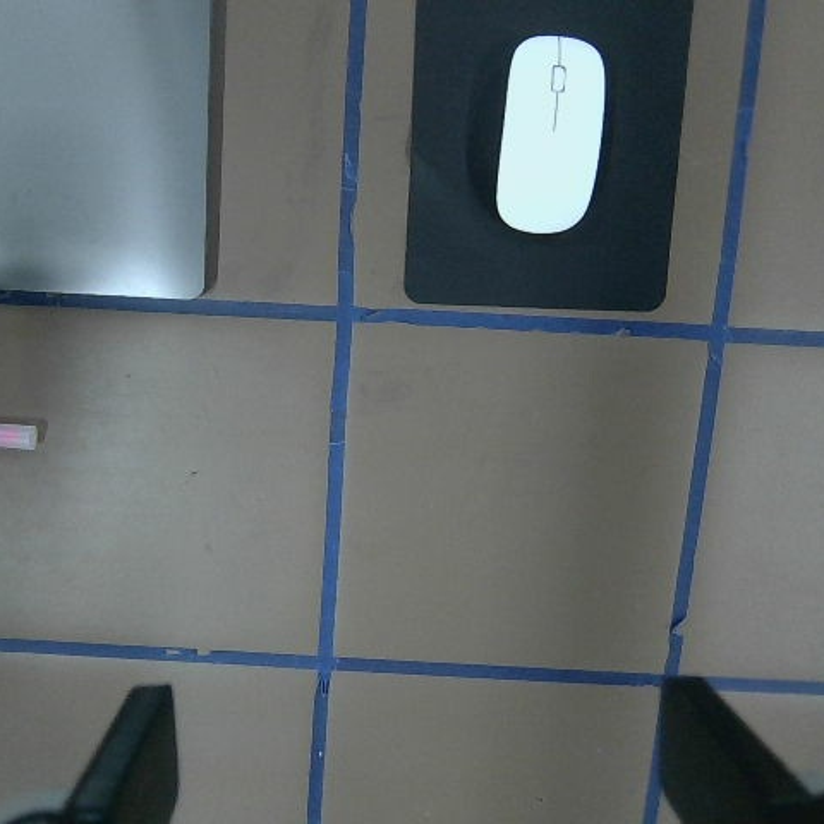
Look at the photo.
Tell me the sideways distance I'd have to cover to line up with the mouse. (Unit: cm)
Roughly 10.2 cm right for the mouse.
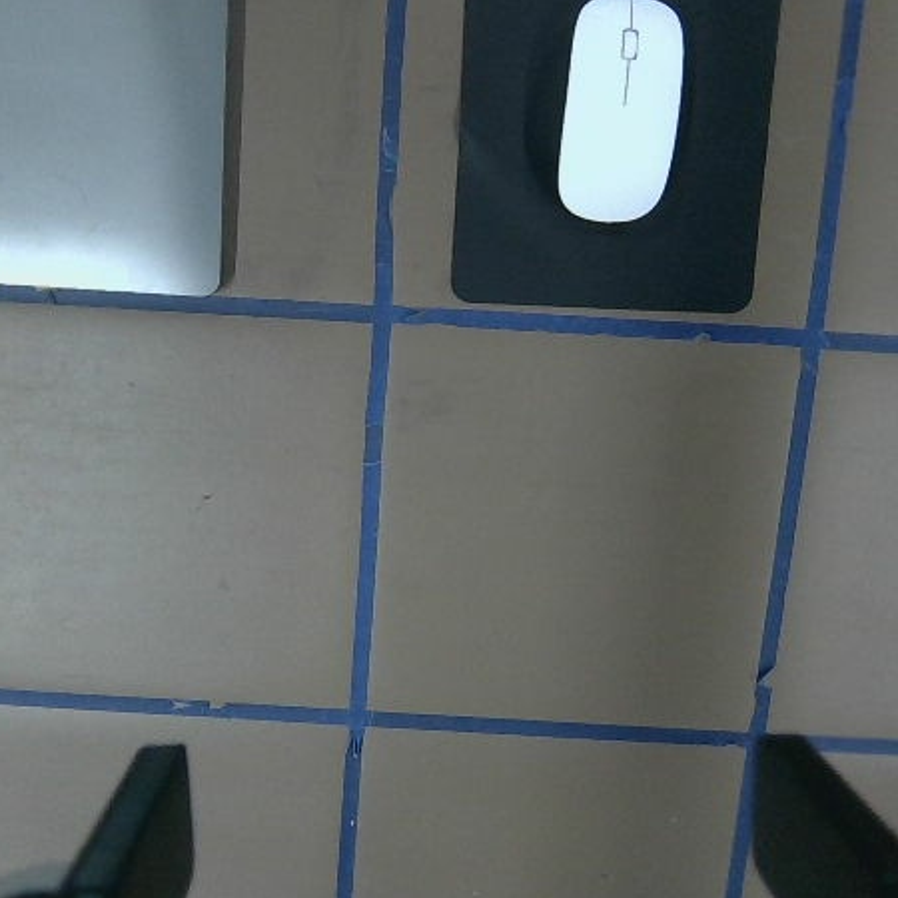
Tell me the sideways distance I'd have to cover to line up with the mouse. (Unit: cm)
Roughly 10.2 cm right for the mouse.
